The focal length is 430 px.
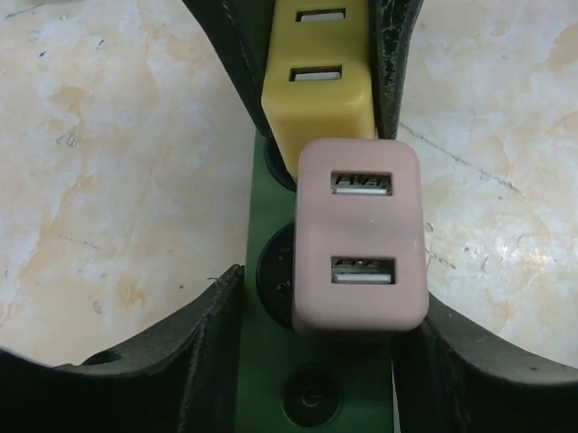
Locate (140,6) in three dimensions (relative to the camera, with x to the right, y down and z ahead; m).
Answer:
(-0.080, -0.114, 0.238)

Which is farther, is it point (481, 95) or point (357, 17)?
point (481, 95)

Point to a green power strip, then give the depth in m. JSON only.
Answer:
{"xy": [268, 382], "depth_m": 0.121}

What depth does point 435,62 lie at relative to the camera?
18.6cm

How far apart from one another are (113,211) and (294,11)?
129mm

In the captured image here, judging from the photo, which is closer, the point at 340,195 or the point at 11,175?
the point at 340,195

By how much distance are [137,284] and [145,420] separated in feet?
0.409

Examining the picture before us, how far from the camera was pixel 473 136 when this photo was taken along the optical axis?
17.0 cm

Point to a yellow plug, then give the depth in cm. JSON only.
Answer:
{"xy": [317, 84], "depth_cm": 9.7}

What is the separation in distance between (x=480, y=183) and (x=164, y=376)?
13.9 centimetres

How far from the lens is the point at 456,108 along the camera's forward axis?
17.7 centimetres

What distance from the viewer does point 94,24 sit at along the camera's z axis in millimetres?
240

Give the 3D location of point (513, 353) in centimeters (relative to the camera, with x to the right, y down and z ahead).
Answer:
(4.1, 2.5, 7.5)

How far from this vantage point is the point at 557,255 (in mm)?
148

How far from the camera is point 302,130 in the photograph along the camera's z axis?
100mm

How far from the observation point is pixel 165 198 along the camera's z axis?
0.191 metres

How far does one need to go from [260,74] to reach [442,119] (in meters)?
0.102

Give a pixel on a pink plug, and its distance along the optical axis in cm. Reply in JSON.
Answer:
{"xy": [359, 237], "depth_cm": 8.1}

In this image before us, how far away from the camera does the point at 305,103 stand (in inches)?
3.76

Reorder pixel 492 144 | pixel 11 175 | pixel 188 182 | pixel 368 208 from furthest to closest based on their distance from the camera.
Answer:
pixel 11 175 → pixel 188 182 → pixel 492 144 → pixel 368 208
